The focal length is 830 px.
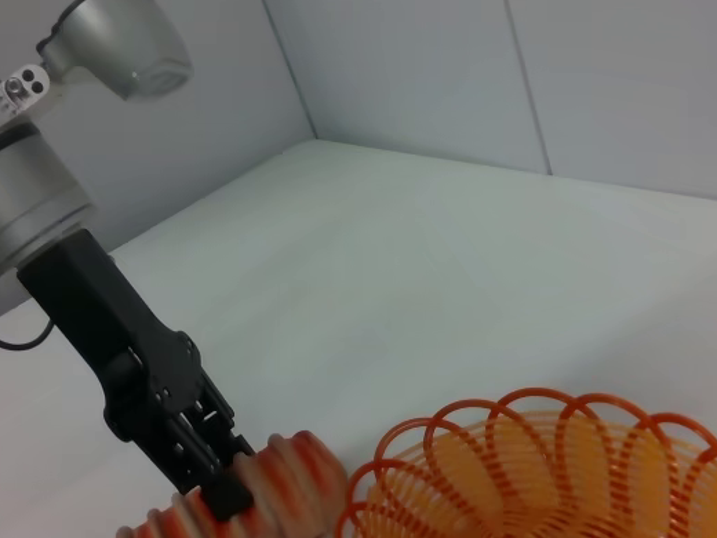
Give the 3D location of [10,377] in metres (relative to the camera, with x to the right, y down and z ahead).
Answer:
(-0.293, 0.091, 0.701)

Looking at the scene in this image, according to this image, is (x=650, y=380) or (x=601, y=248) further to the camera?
(x=601, y=248)

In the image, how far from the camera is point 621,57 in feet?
1.716

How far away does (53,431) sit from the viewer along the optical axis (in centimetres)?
59.3

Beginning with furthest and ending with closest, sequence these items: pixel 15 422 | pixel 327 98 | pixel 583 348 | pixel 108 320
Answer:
pixel 327 98
pixel 15 422
pixel 583 348
pixel 108 320

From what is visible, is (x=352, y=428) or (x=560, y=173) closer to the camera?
(x=352, y=428)

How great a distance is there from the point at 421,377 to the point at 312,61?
0.469 meters

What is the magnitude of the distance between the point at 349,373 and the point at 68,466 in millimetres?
199

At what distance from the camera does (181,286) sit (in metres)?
0.725

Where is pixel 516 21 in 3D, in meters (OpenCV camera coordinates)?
(0.108, -0.170, 0.580)

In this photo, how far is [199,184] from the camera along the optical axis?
940 mm

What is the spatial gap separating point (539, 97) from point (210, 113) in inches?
17.34

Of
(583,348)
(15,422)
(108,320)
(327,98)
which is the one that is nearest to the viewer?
(108,320)

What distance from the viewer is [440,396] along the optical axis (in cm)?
46.1

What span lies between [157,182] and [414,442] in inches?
22.59

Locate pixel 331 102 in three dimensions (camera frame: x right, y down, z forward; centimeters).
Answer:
(-2.8, -17.3, 86.6)

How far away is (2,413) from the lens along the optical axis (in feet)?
2.121

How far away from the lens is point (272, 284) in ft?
2.160

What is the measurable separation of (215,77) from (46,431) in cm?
46.3

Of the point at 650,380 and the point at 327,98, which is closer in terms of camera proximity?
the point at 650,380

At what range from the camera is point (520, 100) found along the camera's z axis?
0.620 m

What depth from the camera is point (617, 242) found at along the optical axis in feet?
1.725

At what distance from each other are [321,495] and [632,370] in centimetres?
16.6
